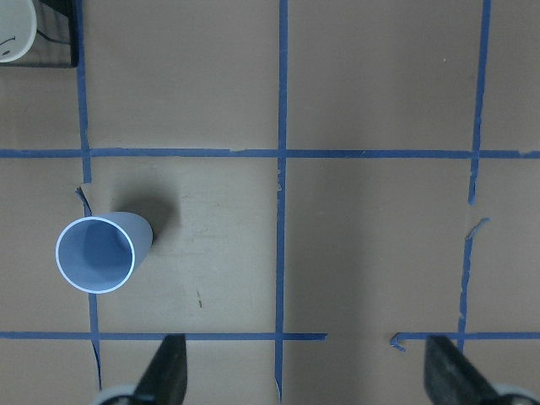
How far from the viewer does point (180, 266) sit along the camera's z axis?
1.652ft

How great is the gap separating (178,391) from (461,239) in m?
0.460

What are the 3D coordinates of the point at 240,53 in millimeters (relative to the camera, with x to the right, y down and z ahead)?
(-39, -178, 468)

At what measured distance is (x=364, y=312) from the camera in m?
0.515

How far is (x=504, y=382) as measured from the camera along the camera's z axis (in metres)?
0.531

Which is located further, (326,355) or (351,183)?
(326,355)

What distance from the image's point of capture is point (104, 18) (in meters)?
0.459

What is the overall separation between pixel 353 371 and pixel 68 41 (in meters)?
0.547

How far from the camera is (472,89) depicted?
1.564 ft

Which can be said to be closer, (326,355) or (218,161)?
(218,161)

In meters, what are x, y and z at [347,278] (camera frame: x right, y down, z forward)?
(0.096, 0.099, 0.508)

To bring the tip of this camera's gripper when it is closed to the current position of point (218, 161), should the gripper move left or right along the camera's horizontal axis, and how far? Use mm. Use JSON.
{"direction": "left", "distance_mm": 80}

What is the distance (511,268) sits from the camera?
509 mm

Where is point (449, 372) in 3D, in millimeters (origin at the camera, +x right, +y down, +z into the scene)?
(56, 55, 125)

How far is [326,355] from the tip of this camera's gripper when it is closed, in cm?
39.6

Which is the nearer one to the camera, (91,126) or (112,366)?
(91,126)

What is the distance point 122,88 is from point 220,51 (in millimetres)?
126

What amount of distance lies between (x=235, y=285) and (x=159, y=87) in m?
0.266

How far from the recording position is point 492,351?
0.524 m

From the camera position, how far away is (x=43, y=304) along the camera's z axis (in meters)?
0.509

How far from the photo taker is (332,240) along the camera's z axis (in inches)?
19.72

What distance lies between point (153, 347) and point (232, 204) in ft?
0.722

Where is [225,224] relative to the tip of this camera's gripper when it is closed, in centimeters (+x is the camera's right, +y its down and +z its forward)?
(-7.3, -2.9, 33.6)

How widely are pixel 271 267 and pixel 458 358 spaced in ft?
1.270

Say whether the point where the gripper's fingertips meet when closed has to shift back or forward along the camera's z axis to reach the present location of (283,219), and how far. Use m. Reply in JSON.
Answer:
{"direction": "forward", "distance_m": 0.336}
